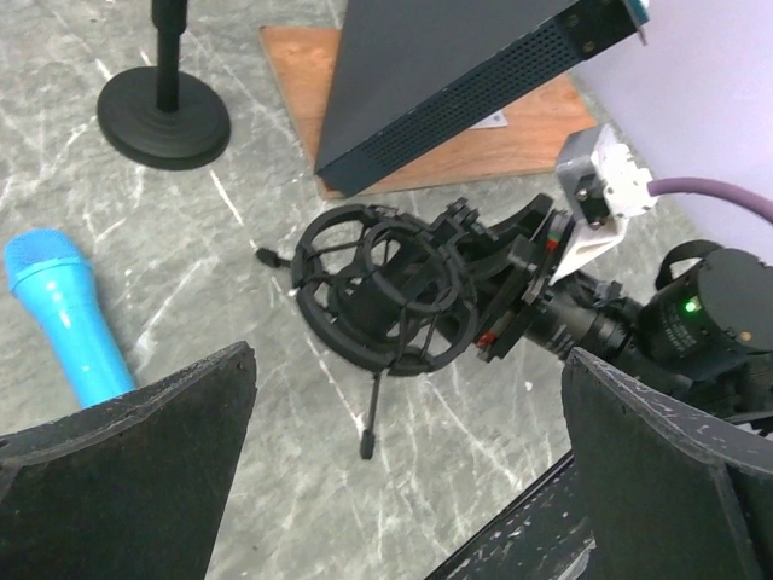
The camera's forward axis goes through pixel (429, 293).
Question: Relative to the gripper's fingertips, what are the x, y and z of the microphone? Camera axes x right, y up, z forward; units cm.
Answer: (-24.6, 3.2, 19.2)

